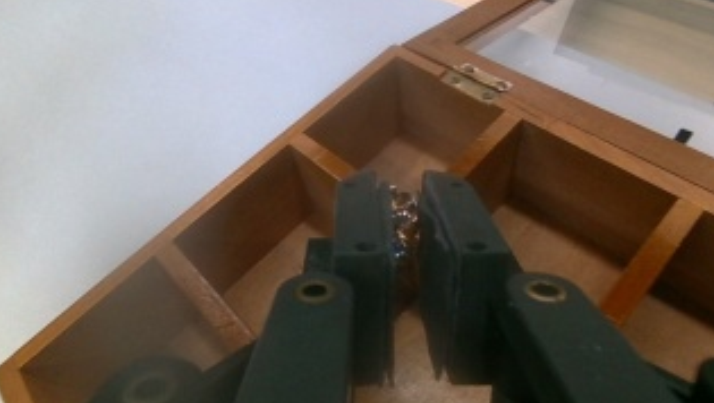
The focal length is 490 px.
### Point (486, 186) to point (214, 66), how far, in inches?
7.9 in.

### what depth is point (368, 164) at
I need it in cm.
23.9 cm.

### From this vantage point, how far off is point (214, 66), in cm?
30.8 cm.

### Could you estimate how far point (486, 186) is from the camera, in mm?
189 mm.

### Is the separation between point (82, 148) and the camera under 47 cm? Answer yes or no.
Yes.

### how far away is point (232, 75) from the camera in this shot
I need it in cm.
30.0 cm.

